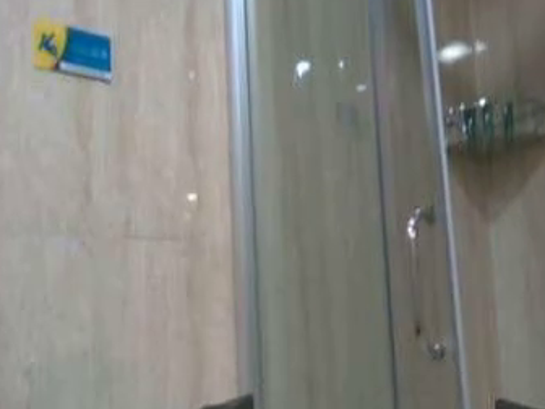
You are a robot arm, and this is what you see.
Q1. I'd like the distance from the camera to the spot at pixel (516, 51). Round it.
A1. Somewhere near 1.49 m.

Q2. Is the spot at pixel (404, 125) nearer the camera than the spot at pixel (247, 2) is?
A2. yep

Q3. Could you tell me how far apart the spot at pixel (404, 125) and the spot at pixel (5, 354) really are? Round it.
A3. Somewhere around 0.64 m.

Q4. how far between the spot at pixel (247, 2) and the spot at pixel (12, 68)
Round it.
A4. Looks like 0.44 m.

